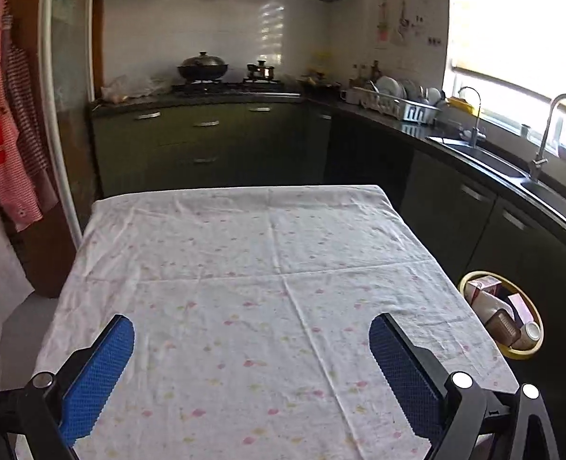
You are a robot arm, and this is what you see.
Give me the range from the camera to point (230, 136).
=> Approximately 161.0 centimetres.
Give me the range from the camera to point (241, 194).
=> Approximately 56.2 centimetres.
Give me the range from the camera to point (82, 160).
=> Approximately 113.5 centimetres.
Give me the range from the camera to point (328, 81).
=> Approximately 188.2 centimetres.
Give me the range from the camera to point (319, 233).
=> Approximately 50.7 centimetres.
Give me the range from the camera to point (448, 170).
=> Approximately 90.6 centimetres.
